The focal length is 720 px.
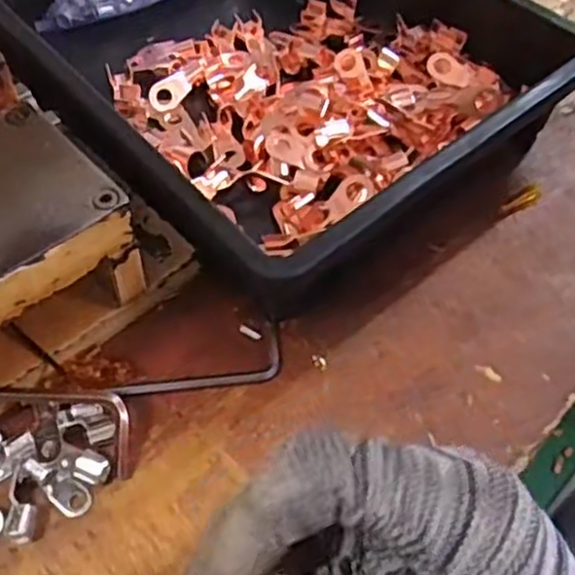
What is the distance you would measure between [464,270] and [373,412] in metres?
0.10

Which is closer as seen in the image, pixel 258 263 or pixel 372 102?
pixel 258 263

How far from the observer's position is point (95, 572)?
0.29 m

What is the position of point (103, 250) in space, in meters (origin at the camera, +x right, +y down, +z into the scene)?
(-0.078, -0.016, 0.301)

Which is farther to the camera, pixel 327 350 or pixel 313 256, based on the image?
pixel 327 350

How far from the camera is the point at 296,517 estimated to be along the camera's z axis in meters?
0.18

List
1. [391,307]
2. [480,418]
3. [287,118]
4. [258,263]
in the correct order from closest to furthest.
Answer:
[258,263], [480,418], [391,307], [287,118]

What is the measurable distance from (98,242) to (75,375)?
0.236ft

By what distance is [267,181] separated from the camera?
394mm

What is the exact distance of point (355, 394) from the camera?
33.9 centimetres

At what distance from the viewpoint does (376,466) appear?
0.18m

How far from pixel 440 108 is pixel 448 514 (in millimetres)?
298

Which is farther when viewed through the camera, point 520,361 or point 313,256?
point 520,361

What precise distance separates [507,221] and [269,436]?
7.20 inches

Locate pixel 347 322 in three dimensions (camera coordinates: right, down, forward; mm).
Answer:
(30, 17, 365)

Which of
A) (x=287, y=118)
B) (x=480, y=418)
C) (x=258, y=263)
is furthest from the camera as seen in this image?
(x=287, y=118)

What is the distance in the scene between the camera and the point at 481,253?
15.41 inches

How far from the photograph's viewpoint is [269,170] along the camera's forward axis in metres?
0.40

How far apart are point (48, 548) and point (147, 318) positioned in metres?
0.11

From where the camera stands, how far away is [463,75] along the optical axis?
43.8 cm

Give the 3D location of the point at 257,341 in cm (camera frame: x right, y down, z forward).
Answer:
(-1.5, 2.6, 35.3)

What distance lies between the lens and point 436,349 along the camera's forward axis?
354mm
